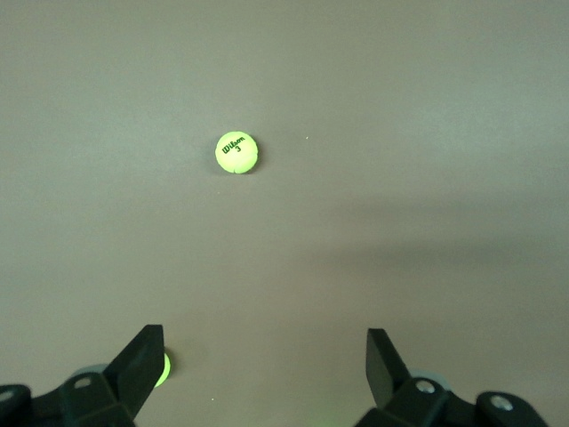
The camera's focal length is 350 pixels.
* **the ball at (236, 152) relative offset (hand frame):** left by 0.070 m / up by 0.130 m / forward by 0.393 m
